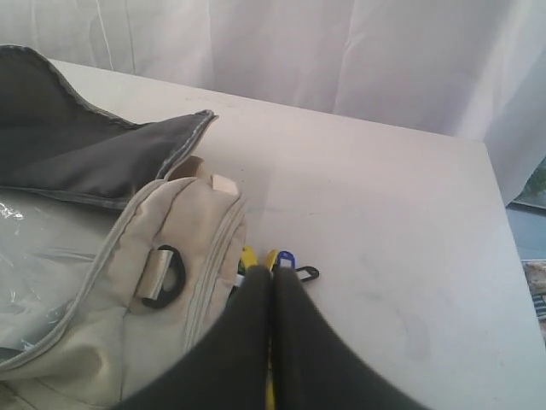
Tell me whether the surface at x=303, y=21 is closer to the camera than the surface at x=505, y=335. no
How far is the surface at x=505, y=335 located from the surface at x=341, y=268? Use centimeters. 18.6 cm
So is the surface at x=238, y=155 further from the camera than 100 cm, would you say? no
For this image, is the surface at x=406, y=222 less than 90 cm away from the camera? yes
Camera distance of the surface at x=341, y=268? Use centimeters. 50.5 cm
Guess how far the surface at x=476, y=348 is from the lens. Use centimeters. 44.7 cm
